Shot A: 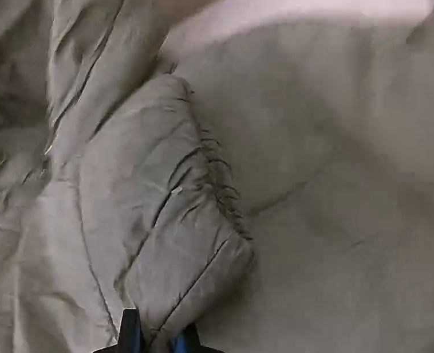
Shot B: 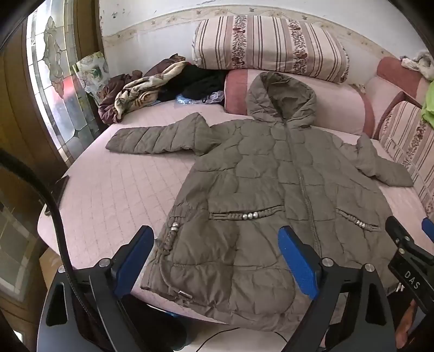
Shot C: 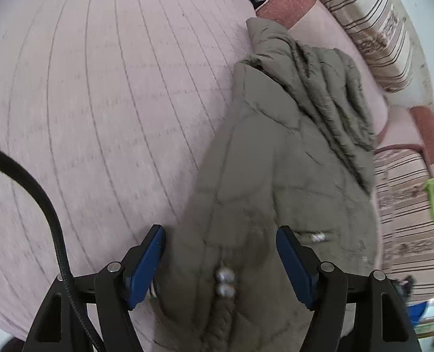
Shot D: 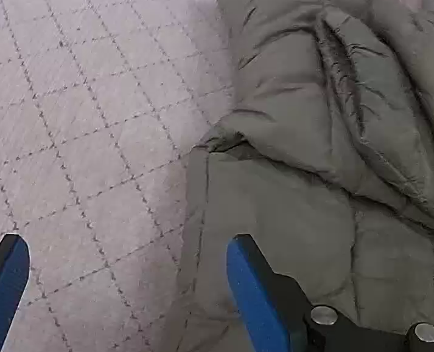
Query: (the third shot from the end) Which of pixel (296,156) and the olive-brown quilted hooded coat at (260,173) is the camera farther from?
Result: Pixel (296,156) is deeper.
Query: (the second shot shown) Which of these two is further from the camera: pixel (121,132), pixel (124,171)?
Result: That would be pixel (121,132).
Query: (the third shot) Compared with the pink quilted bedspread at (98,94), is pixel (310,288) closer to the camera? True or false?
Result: True
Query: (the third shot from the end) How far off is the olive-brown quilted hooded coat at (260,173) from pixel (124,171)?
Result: The distance is about 371 millimeters.
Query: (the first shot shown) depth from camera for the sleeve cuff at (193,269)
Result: Maybe 109 millimeters.
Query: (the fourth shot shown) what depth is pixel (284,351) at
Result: It's about 75 millimeters away.
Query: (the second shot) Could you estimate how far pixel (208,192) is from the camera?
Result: Pixel (208,192) sits about 332 millimeters away.
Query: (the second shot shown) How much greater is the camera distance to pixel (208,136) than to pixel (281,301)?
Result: Looks like 286 millimeters.
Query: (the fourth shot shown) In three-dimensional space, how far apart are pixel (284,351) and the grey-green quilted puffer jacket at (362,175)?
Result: They're about 183 millimeters apart.
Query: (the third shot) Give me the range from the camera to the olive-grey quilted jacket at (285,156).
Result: I'd estimate 177 millimeters.
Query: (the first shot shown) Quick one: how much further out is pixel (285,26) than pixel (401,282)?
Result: About 93 millimeters further away.
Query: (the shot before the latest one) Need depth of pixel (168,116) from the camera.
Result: 146 millimeters, roughly.
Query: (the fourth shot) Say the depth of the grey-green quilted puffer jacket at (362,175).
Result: I'd estimate 235 millimeters.
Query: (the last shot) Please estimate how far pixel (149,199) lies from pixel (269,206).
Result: Approximately 66 millimeters.
